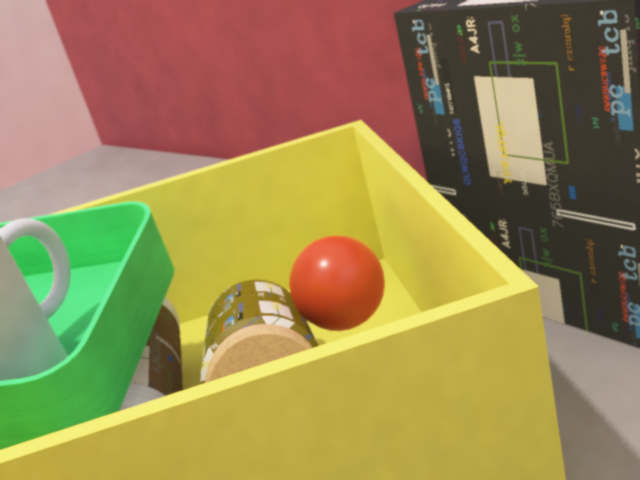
(1) More than 40 inches between the camera and the mug at pixel 21,309?
Solution: no
(2) the spot at pixel 213,368 vs the spot at pixel 289,260, which is further away
Solution: the spot at pixel 289,260
(3) For this image, determine the depth of the ball at pixel 337,283. Give it in inches.
Solution: 16.2 inches
(4) Identify the one closer to the camera: the spot at pixel 79,331 or the spot at pixel 265,430.
Solution: the spot at pixel 265,430
